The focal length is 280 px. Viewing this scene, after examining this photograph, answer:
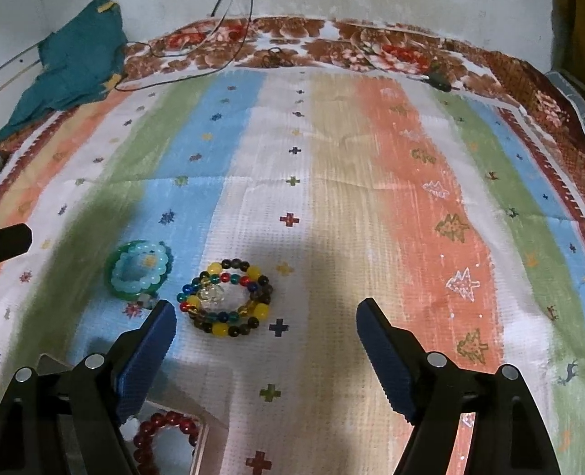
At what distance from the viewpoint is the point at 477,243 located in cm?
27.9

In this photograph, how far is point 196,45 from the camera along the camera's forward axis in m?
0.685

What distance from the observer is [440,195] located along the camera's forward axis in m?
0.322

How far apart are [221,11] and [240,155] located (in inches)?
29.15

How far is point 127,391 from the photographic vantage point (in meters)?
0.064

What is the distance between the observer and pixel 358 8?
2.158 ft

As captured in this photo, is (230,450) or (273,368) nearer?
(230,450)

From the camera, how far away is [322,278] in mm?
254

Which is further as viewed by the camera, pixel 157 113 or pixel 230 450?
pixel 157 113

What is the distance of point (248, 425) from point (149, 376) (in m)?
0.132

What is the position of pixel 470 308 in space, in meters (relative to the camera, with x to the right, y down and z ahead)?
(0.181, 0.071, 0.234)

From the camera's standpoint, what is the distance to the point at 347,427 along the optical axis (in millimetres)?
171

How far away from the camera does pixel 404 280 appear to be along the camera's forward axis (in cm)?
25.4

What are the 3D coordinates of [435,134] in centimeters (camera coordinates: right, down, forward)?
(25.0, -17.5, 41.5)

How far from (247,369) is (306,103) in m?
0.437

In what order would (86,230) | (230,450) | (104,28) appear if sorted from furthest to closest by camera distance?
(104,28)
(86,230)
(230,450)

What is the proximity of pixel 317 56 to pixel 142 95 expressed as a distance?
445 millimetres

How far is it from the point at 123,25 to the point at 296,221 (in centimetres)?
108.2

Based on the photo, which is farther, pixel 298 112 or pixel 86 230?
pixel 298 112

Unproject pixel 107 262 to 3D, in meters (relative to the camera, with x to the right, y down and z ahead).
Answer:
(-0.204, 0.029, 0.260)

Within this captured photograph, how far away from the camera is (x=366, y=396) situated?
188mm

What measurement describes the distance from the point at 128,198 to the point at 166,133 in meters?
0.155

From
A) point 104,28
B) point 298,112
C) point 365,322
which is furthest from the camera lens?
point 104,28
